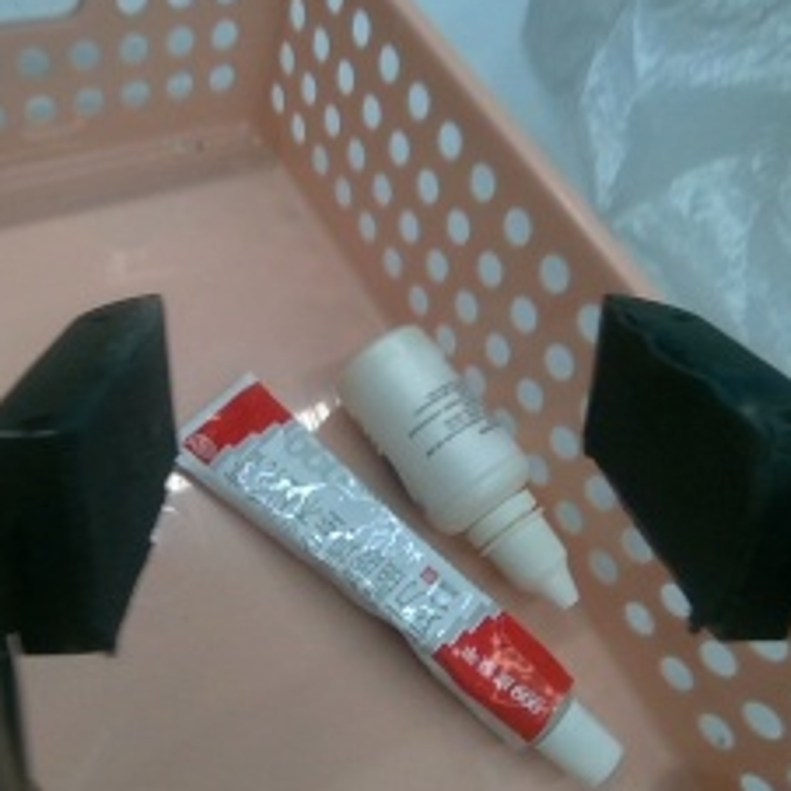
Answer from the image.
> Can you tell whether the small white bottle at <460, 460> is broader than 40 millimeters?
Nope.
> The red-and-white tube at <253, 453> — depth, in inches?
7.8 inches.
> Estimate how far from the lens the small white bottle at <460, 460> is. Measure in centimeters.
19.0 centimeters.
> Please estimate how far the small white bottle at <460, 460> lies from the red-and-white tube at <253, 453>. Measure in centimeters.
5.3 centimeters.
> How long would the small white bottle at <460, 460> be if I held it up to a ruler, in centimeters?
8.2 centimeters.
